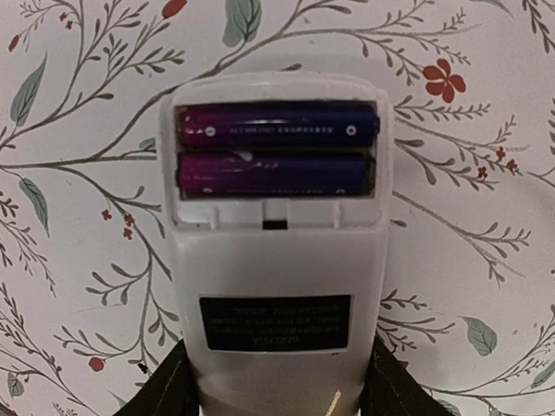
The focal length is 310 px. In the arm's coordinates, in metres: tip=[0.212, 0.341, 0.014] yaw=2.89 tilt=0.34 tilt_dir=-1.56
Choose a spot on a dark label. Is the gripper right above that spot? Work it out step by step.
Dark label: pixel (291, 323)
Going straight down, the gripper lands at: (279, 353)
Error right in the picture ~ 0.004 m
Error up in the picture ~ 0.023 m
Picture right, in the arm's axes = (cos(yaw), sin(yaw)) = (cos(2.89), sin(2.89)) = (-0.969, 0.249)
Picture up, in the arm's axes = (-sin(yaw), cos(yaw)) = (-0.249, -0.969)
Move = error right * picture right + error up * picture up = 0.004 * (-0.969, 0.249) + 0.023 * (-0.249, -0.969) = (-0.010, -0.021) m
New position = tip + move = (0.212, 0.341) + (-0.010, -0.021) = (0.202, 0.320) m
Distance to move = sqrt((-0.010)**2 + (-0.021)**2) = 0.023 m
Lined up (within 0.02 m)? 0.023 >= 0.02, so no
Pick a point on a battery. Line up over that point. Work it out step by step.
Battery: pixel (252, 125)
Going straight down, the gripper lands at: (279, 353)
Error right in the picture ~ -0.002 m
Error up in the picture ~ 0.070 m
Picture right, in the arm's axes = (cos(yaw), sin(yaw)) = (cos(2.89), sin(2.89)) = (-0.969, 0.249)
Picture up, in the arm's axes = (-sin(yaw), cos(yaw)) = (-0.249, -0.969)
Move = error right * picture right + error up * picture up = -0.002 * (-0.969, 0.249) + 0.070 * (-0.249, -0.969) = (-0.015, -0.068) m
New position = tip + move = (0.212, 0.341) + (-0.015, -0.068) = (0.197, 0.273) m
Distance to move = sqrt((-0.015)**2 + (-0.068)**2) = 0.070 m
Lined up already (within 0.02 m)? 0.070 >= 0.02, so no
